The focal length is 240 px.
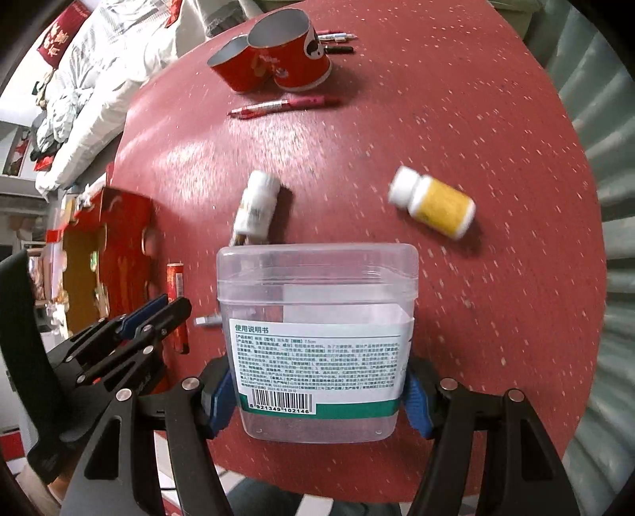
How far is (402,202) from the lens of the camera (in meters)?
0.169

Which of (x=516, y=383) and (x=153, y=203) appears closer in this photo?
(x=516, y=383)

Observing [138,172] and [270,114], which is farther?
[138,172]

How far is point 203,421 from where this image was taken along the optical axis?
0.061 meters

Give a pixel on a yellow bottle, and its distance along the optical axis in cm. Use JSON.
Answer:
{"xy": [435, 205], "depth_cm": 15.4}

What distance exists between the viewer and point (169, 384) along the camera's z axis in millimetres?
283

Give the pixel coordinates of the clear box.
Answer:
(318, 318)

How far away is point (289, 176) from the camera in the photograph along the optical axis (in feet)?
0.727

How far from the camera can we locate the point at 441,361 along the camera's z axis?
0.184 m

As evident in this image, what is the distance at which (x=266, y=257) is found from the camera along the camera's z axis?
7.9 cm

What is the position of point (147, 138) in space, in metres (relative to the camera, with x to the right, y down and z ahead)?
(-0.301, -0.232, 0.301)

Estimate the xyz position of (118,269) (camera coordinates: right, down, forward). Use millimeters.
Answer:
(-251, -3, 229)

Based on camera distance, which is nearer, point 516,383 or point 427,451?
point 516,383

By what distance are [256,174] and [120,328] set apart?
0.570ft

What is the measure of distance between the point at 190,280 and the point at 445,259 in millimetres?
268

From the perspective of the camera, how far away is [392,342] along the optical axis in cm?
7.8

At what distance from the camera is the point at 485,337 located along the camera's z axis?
17.2 cm

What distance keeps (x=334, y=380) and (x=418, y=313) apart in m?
0.135

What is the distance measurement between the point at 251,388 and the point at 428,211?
0.154m

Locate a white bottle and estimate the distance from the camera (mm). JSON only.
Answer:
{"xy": [256, 208], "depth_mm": 201}
